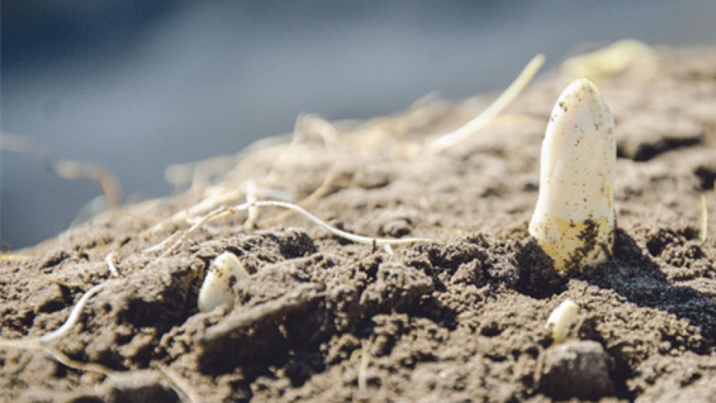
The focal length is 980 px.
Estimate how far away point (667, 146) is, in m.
0.335
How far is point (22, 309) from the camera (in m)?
0.217
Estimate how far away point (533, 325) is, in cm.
20.2
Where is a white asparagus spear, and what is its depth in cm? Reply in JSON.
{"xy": [576, 180], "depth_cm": 22.1}
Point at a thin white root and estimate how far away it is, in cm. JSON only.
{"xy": [295, 209], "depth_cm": 23.9}
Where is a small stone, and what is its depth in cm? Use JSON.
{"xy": [576, 371], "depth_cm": 19.1}
